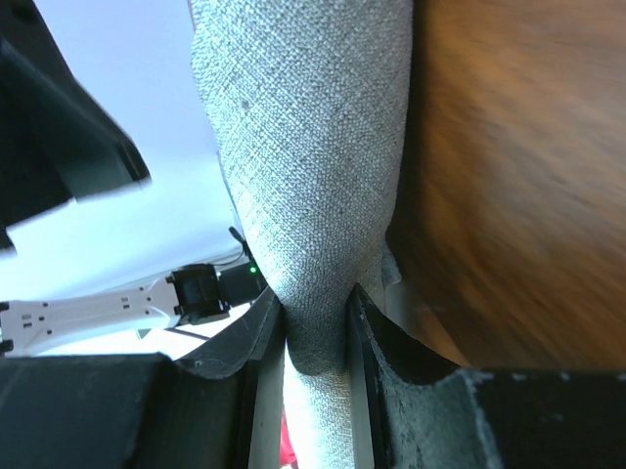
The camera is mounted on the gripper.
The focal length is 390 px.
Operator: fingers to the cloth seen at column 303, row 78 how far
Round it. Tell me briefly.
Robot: The cloth seen at column 303, row 78 lies roughly 3 inches from the fingertips.
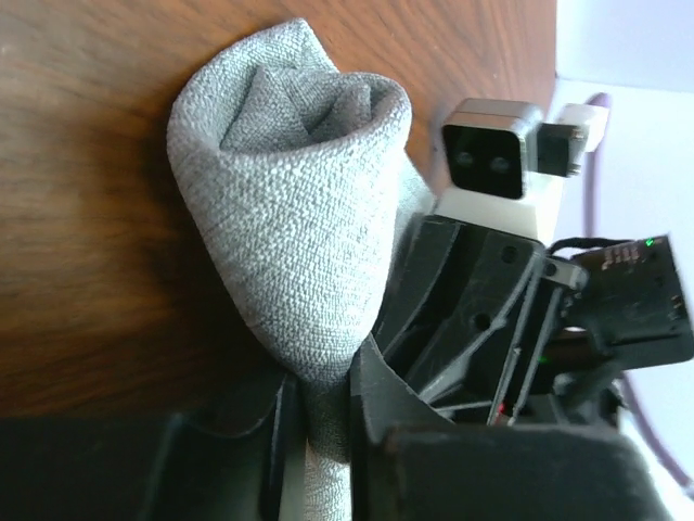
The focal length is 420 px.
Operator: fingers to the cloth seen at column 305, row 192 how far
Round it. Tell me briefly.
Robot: The cloth seen at column 305, row 192 lies roughly 3 inches from the fingertips.
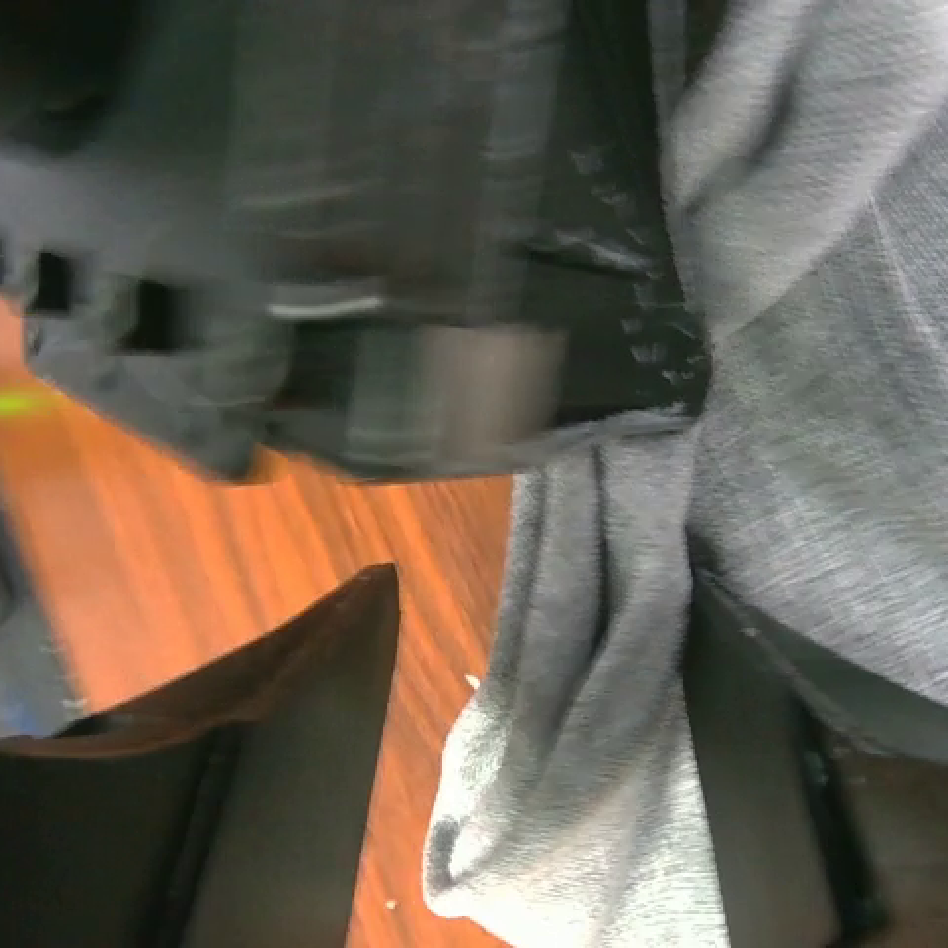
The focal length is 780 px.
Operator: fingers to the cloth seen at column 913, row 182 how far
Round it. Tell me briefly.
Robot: The cloth seen at column 913, row 182 lies roughly 4 inches from the fingertips.
